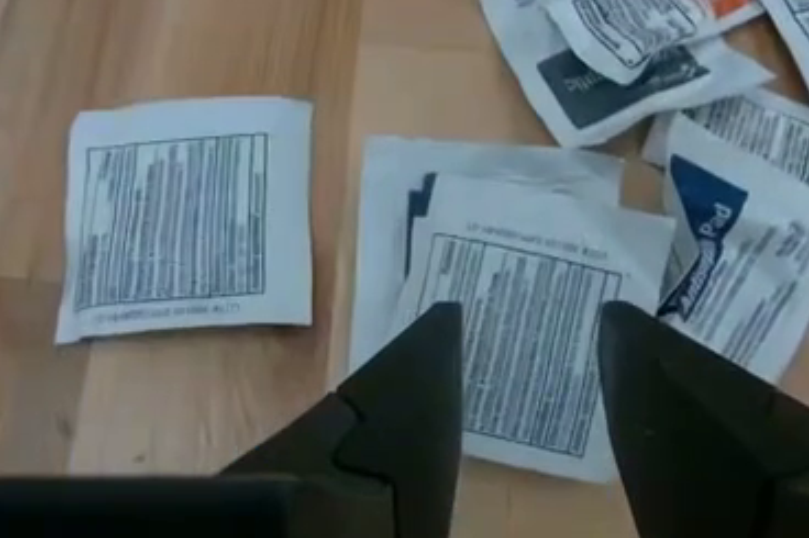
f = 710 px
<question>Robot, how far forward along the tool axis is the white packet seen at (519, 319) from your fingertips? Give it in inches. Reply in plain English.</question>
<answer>About 0.7 inches, forward only.</answer>
